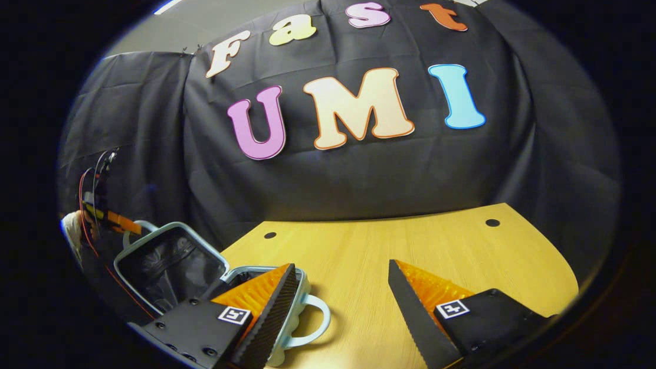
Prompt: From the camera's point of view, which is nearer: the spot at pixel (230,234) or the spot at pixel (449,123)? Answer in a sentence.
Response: In this photo, of the spot at pixel (230,234) and the spot at pixel (449,123), the one closer to the camera is the spot at pixel (449,123).

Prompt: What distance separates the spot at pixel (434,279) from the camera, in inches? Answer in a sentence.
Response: The camera sees the spot at pixel (434,279) at a depth of 4.1 inches.

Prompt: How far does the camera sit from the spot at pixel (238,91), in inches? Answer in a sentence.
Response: The camera is separated from the spot at pixel (238,91) by 28.2 inches.

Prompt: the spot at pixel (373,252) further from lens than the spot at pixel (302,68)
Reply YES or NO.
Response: NO

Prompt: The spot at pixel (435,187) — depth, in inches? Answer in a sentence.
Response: Seen from the camera, the spot at pixel (435,187) lies at a depth of 23.9 inches.

